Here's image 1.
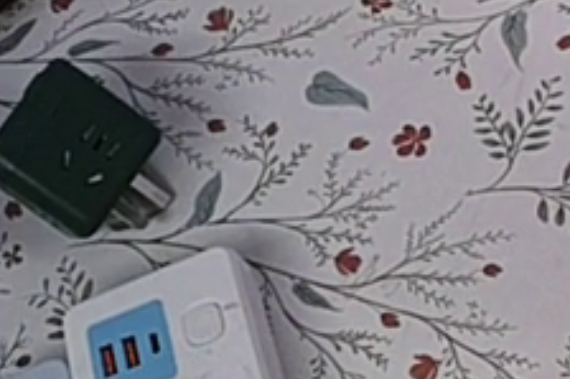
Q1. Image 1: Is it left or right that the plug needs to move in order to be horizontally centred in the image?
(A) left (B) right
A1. B

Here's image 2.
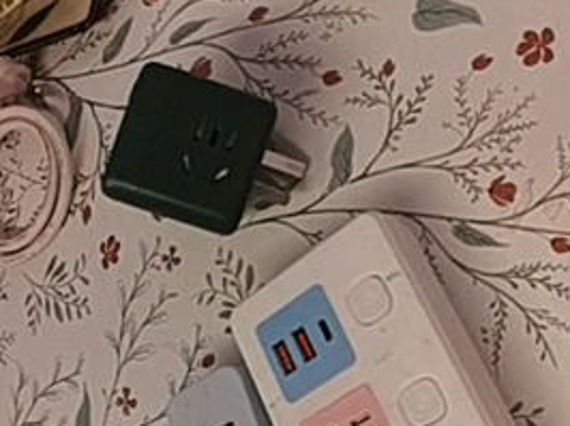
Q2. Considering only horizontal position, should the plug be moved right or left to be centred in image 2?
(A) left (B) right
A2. B

